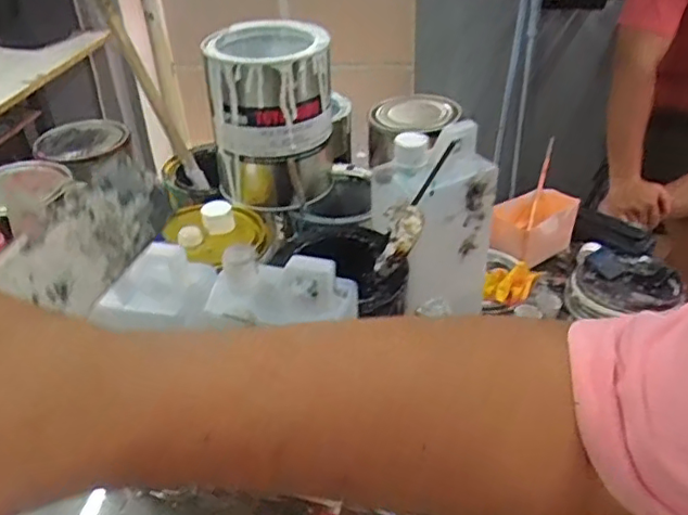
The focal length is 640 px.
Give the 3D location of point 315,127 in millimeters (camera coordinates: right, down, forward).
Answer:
(-25, -112, 551)

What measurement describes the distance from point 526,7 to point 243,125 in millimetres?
1413

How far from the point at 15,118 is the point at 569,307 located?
159.4 cm

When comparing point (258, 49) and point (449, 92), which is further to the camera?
point (449, 92)

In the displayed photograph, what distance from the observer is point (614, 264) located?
704 mm

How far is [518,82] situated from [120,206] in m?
1.81

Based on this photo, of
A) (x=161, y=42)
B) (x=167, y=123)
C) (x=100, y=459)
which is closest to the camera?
(x=100, y=459)

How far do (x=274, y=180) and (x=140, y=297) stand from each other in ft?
0.64

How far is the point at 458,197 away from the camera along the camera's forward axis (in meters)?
0.52

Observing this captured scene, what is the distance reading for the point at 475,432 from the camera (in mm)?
243

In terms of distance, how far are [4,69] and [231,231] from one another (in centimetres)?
134.4

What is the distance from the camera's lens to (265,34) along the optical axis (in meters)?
0.58

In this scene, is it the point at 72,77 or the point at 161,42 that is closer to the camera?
the point at 72,77

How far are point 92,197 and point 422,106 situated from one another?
0.53 m

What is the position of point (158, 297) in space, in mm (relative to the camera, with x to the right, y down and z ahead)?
(-123, 27, 424)

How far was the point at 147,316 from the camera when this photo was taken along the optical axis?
0.42 m

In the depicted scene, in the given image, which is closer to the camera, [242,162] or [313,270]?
[313,270]

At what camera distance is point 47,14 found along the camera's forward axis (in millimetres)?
1745

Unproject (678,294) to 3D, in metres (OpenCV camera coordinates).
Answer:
(0.345, 0.038, 0.662)

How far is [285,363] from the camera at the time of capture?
212mm

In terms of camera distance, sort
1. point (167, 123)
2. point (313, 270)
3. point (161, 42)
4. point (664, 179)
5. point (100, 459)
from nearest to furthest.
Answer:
point (100, 459) < point (313, 270) < point (167, 123) < point (664, 179) < point (161, 42)

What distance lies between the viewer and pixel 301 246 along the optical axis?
529mm

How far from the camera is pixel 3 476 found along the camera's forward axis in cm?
15.9
